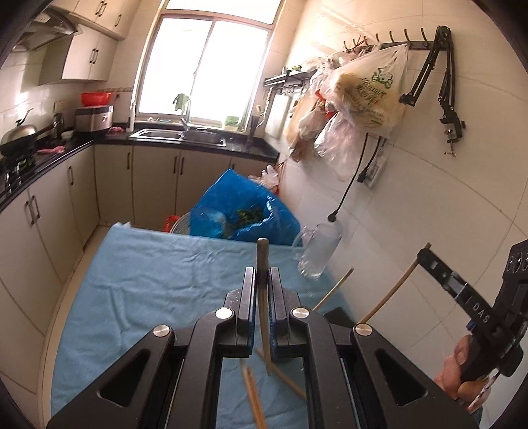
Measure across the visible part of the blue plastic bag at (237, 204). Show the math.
Real size ≈ 38.4 cm
Edges: (199, 200), (290, 211)
Apparent size = √((290 − 199)² + (211 − 200)²) = 92 px
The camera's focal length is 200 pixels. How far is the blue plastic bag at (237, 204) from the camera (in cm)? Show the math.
Distance = focal length × real size ÷ apparent size = 200 × 38.4 ÷ 92 = 83.5 cm
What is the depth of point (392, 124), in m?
0.467
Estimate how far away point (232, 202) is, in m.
0.853
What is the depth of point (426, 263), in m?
0.151
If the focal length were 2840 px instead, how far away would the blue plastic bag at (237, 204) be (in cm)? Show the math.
Distance = focal length × real size ÷ apparent size = 2840 × 38.4 ÷ 92 = 1185.4 cm
